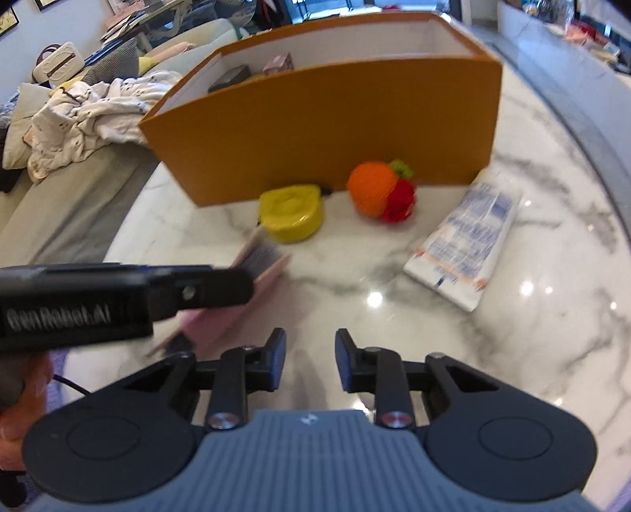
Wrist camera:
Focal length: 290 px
* **sensor-to-orange box located at (335, 130) distance:** 20 centimeters
* **point (232, 364) to the yellow tape measure located at (292, 213) dist:** 17 centimeters
* **deeper of the yellow tape measure located at (292, 213) and the white packet located at (465, 244):** The yellow tape measure
* **camera-to-marble tabletop located at (532, 315) distance:** 16 centimeters
